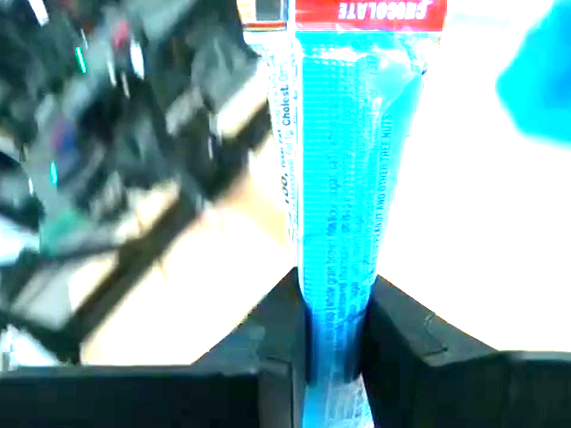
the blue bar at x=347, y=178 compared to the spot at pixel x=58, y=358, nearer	The blue bar at x=347, y=178
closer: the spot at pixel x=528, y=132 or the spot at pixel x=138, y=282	The spot at pixel x=528, y=132
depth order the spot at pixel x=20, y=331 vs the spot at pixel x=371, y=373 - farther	The spot at pixel x=20, y=331
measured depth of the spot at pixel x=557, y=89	391 mm
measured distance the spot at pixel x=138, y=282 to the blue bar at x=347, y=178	625 mm
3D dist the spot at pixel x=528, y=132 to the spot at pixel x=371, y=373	383 mm
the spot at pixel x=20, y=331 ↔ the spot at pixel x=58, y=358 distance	71 mm
